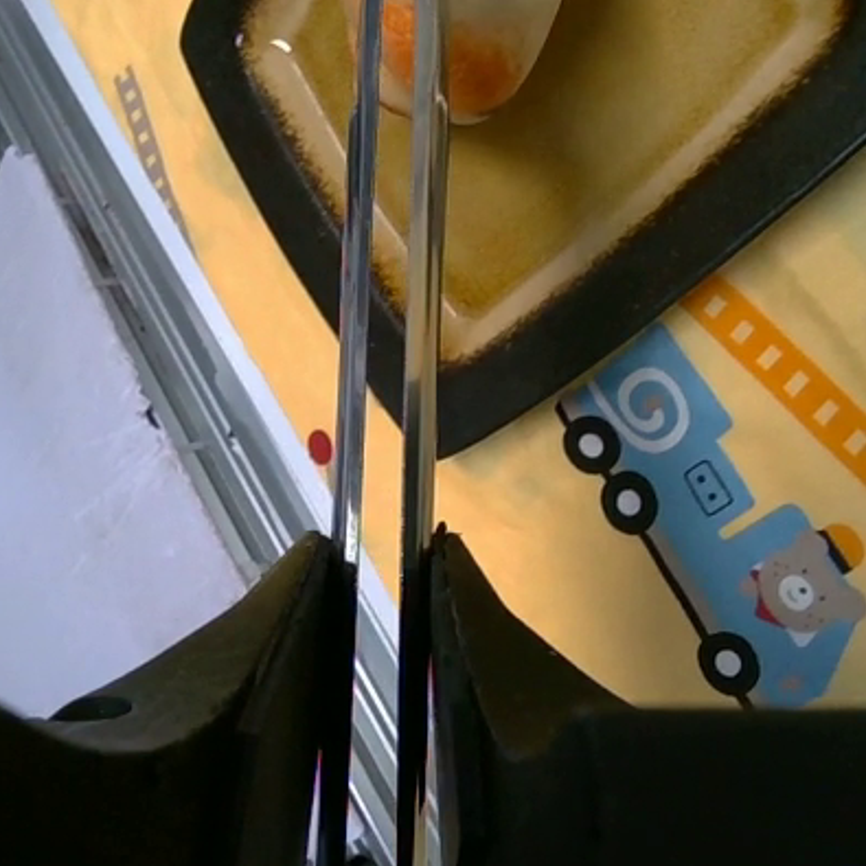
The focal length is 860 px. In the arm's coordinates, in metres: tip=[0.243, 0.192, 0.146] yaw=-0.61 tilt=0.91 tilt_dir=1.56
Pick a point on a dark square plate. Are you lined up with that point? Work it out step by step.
Dark square plate: pixel (704, 158)
Where the gripper would land if lowered vertically: (663, 450)
Offset right in the image: about 0.013 m
Offset up in the image: about 0.080 m
Image right, in the arm's axes = (cos(yaw), sin(yaw)) = (cos(-0.61), sin(-0.61)) = (0.820, -0.573)
Image up, in the arm's axes = (-sin(yaw), cos(yaw)) = (0.573, 0.820)
Move = offset right * image right + offset up * image up = 0.013 * (0.820, -0.573) + 0.080 * (0.573, 0.820) = (0.056, 0.058) m
New position = tip + move = (0.243, 0.192) + (0.056, 0.058) = (0.299, 0.250) m
Distance to move = sqrt(0.056^2 + 0.058^2) = 0.081 m
Lined up (within 0.02 m)? 0.081 >= 0.02, so no
